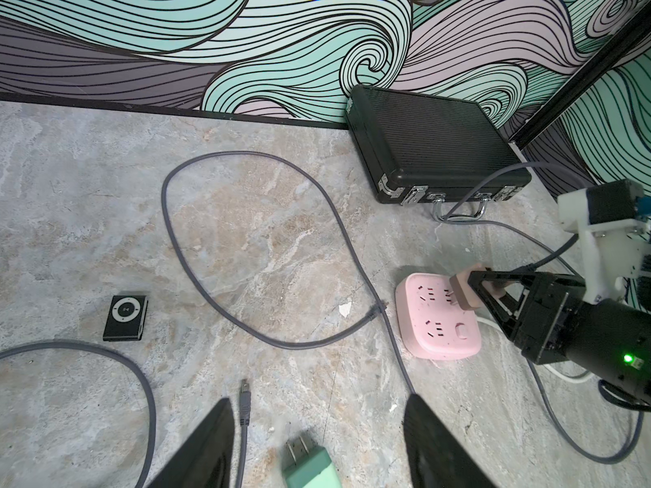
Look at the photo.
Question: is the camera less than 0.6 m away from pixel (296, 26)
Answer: yes

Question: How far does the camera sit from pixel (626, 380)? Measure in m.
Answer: ~0.185 m

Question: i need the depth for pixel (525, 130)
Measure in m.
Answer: ~0.696 m

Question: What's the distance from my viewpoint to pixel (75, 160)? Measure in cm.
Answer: ~33.0 cm

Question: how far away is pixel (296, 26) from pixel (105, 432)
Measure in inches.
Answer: ~19.6 in

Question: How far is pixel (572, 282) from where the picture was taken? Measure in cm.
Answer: ~23.6 cm

